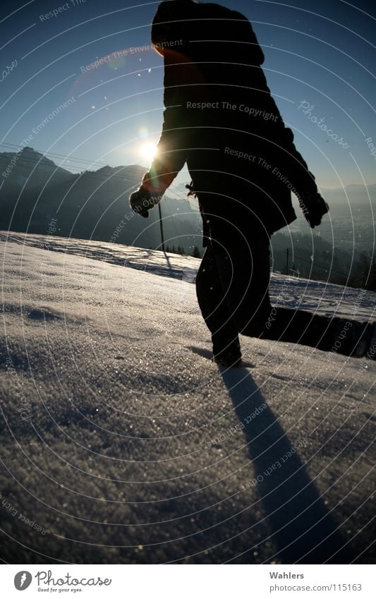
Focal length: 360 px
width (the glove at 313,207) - 0.1 meters.
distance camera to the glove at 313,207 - 1.5 meters.
